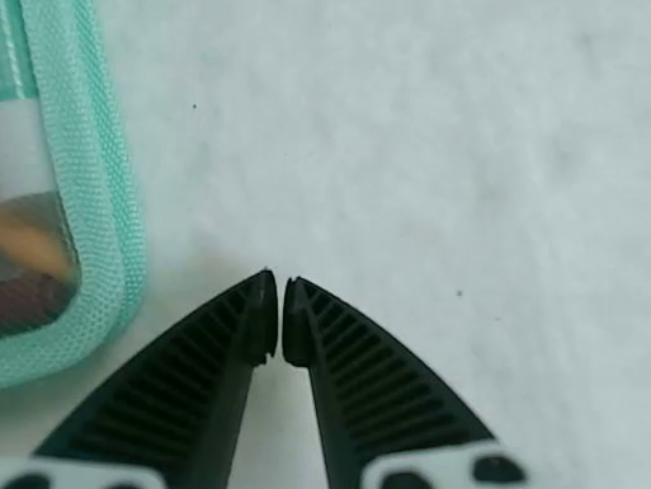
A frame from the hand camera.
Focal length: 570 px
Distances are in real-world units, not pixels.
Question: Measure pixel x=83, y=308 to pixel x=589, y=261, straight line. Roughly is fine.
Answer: about 14 centimetres

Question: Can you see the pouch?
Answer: yes

